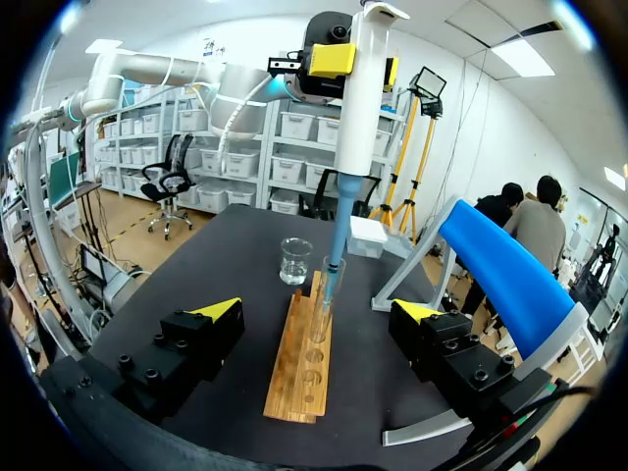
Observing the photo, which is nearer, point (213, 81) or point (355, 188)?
point (355, 188)

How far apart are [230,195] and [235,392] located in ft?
6.782

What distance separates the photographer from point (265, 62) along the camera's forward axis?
257 mm

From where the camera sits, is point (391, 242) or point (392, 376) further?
point (391, 242)

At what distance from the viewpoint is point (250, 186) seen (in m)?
2.161

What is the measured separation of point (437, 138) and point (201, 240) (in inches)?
98.92

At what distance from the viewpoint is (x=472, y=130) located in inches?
72.77

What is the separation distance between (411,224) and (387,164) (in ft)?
3.375

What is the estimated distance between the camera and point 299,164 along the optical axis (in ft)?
5.800

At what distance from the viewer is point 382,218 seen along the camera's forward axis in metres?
1.868

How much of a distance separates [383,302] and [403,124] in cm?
166.4

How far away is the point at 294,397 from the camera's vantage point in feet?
0.520

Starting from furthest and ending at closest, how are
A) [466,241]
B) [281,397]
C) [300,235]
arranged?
[300,235] > [466,241] > [281,397]

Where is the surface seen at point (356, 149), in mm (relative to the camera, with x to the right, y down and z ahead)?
(24, -51, 123)

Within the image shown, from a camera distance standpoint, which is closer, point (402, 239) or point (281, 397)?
point (281, 397)

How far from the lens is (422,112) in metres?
1.671

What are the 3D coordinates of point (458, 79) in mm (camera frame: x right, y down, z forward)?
(1722, -1841, 1579)

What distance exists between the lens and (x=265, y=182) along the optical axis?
190.3 centimetres

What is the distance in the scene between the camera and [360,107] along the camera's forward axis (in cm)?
10.9

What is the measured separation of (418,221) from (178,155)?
2.844 meters

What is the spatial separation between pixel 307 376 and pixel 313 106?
2288mm

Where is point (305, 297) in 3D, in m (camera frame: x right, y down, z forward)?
(-0.025, 0.132, 0.389)

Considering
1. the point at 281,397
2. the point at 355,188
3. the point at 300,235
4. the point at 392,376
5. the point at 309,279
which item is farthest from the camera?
the point at 300,235
